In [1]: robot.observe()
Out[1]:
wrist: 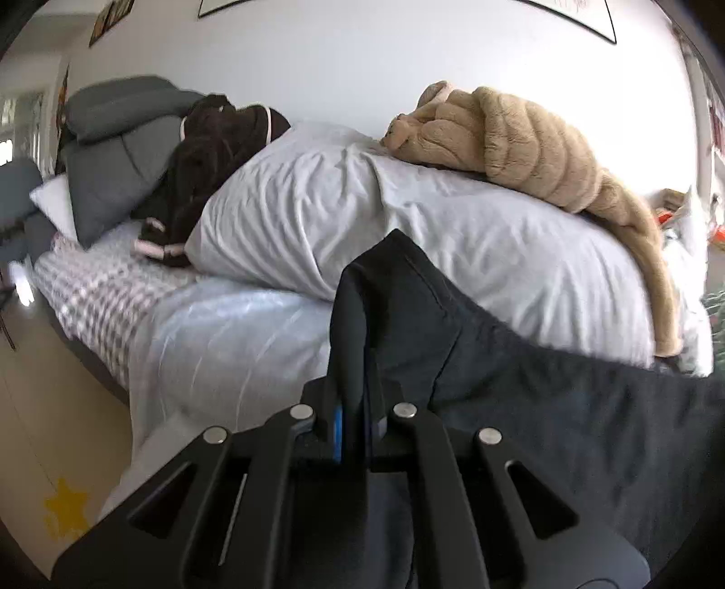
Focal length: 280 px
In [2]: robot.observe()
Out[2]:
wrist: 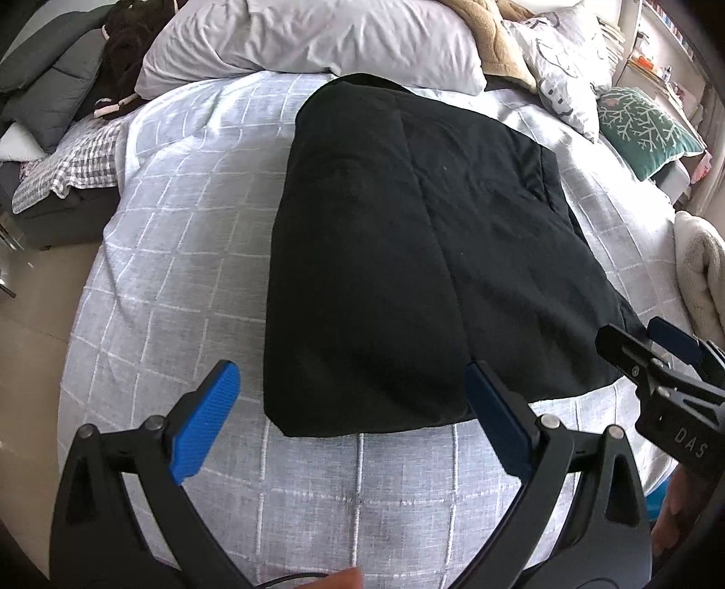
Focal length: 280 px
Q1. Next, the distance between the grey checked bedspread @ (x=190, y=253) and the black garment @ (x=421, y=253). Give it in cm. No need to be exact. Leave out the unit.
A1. 24

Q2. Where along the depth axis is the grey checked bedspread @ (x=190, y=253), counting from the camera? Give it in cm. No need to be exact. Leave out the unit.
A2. 26

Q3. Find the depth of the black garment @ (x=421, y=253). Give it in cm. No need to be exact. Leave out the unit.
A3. 14

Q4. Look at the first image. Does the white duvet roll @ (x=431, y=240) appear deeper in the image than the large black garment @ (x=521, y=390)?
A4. yes

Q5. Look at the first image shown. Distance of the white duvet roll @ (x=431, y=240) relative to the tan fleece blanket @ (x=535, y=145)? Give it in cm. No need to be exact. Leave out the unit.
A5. 21

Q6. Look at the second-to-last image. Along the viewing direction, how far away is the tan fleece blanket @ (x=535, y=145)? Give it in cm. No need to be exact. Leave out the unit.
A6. 28

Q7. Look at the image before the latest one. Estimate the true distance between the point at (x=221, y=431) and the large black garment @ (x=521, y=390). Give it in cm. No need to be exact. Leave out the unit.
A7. 25

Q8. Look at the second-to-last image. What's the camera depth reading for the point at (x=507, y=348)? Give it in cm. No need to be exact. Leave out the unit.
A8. 23

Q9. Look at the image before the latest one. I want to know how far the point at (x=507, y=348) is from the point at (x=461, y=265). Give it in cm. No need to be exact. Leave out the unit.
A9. 11

